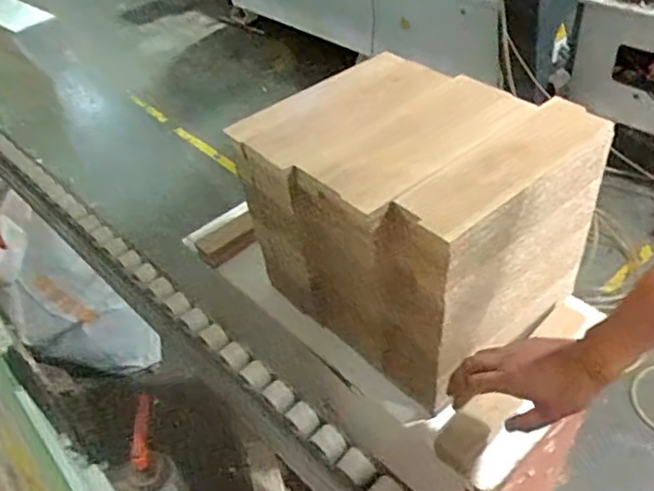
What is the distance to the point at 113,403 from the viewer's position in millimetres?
1798

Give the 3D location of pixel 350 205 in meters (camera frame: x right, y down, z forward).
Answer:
(0.027, -0.045, 0.676)

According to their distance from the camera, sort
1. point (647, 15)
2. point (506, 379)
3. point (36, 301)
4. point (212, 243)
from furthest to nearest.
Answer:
point (647, 15) → point (36, 301) → point (212, 243) → point (506, 379)

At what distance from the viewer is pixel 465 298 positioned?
0.691m

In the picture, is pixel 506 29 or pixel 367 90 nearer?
pixel 367 90

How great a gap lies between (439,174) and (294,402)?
1.008ft

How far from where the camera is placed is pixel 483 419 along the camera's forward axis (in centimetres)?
76.1

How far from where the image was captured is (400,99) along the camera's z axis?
0.816 metres

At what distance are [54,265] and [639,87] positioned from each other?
6.758 ft

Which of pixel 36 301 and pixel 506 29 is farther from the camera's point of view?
pixel 506 29

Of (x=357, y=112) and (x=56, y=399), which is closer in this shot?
(x=357, y=112)

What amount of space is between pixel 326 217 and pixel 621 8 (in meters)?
1.831

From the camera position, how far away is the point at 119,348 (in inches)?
73.26

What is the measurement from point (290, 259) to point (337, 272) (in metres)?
0.106

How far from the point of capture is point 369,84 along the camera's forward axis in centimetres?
85.5

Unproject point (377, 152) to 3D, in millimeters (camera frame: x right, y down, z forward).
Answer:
(61, -114, 735)

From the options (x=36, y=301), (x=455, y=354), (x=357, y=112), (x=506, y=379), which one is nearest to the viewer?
(x=506, y=379)

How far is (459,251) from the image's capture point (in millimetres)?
632

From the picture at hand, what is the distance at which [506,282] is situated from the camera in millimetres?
757

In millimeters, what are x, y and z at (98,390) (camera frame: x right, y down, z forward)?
(-671, 427, 1807)

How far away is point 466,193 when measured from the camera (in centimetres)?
67.1

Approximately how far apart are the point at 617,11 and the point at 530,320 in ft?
5.432

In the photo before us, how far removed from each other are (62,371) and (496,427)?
1427 mm
